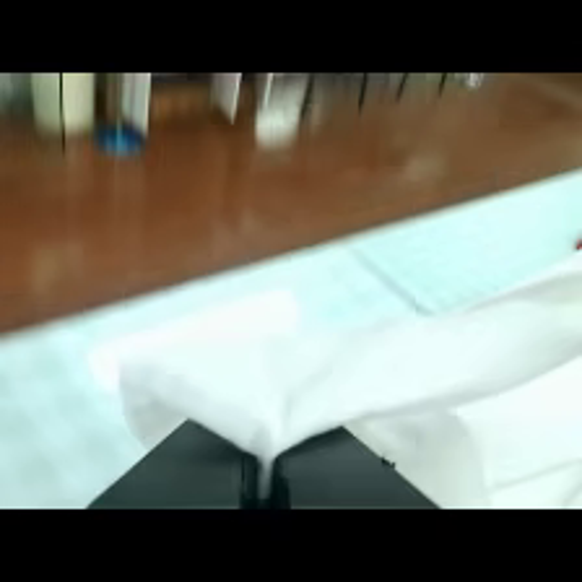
> Is point [222, 300] less than 2 m away from where the picture was taken? Return JSON.
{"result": true}
> Is point [196, 170] less than 1 m out from the lens? Return JSON.
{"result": false}
> Point [196, 170] to point [50, 430], how far, in m? Return JSON.
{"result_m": 2.11}
> Quick one: depth of point [50, 430], in m? Return JSON.
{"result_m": 0.79}
> Give me the depth of point [131, 193]. I need it in m. Return JSON.
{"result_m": 2.55}
> In three-dimensional space, how far apart are point [222, 300] and point [45, 380], in m? Return JSON.
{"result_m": 0.32}
> how about point [45, 380], is it farther than 1.7 m from the camera
Return JSON.
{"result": false}
